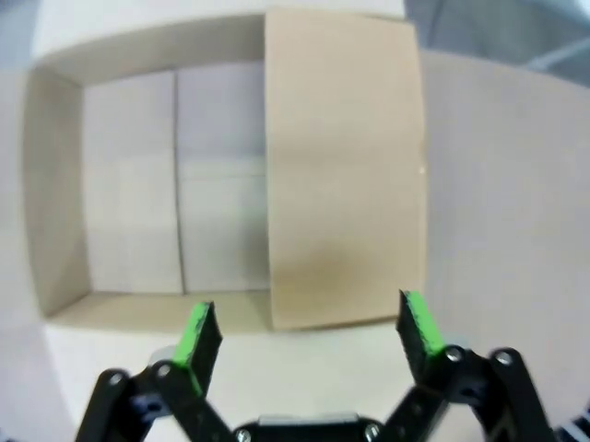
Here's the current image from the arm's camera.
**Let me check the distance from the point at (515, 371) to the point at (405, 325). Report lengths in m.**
Roughly 0.056 m

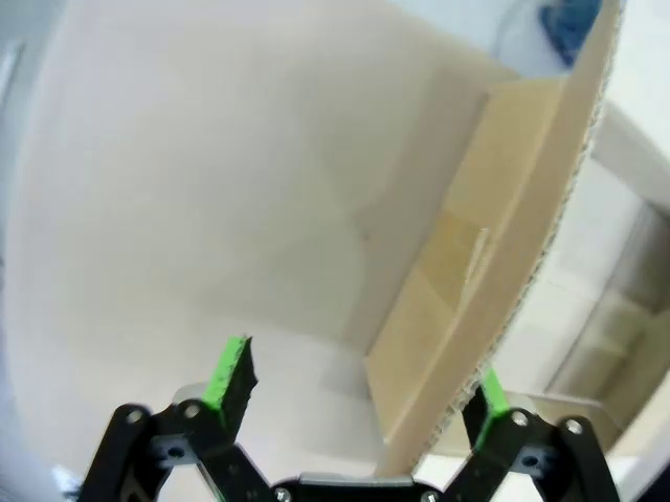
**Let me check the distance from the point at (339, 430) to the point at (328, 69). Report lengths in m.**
Roughly 0.323 m

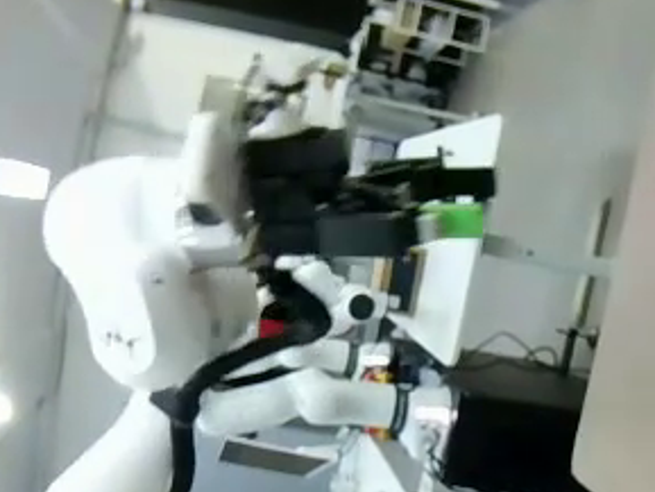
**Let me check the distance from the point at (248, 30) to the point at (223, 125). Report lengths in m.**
Roughly 5.613 m

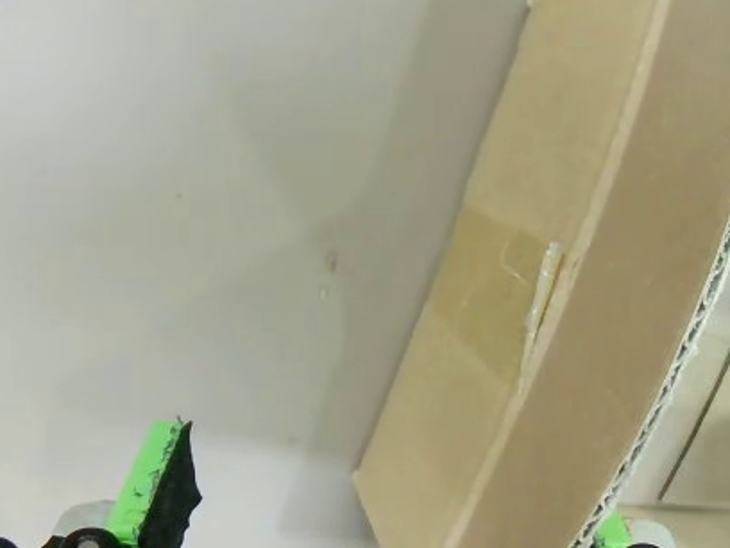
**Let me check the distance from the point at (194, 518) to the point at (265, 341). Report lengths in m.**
Roughly 0.104 m

